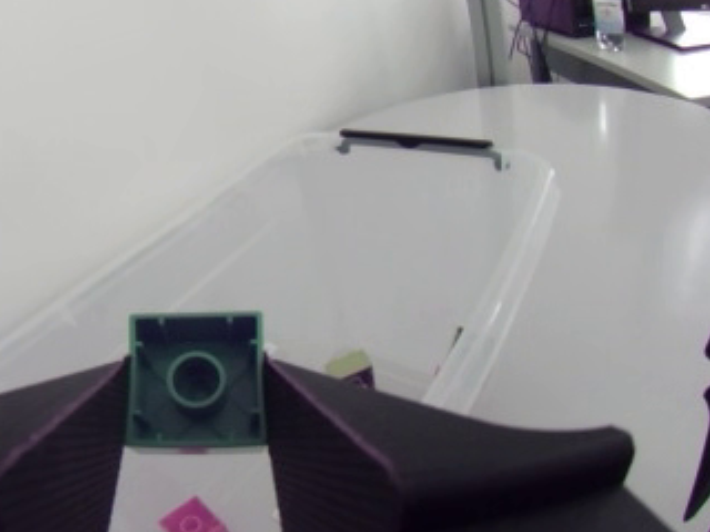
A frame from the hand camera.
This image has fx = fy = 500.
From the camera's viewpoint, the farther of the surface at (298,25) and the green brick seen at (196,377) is the surface at (298,25).
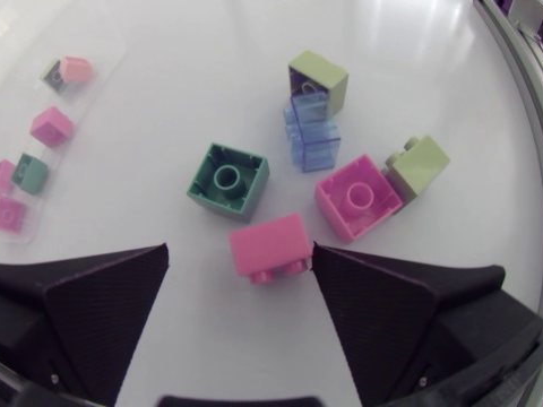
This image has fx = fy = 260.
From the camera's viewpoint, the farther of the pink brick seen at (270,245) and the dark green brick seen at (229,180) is the dark green brick.
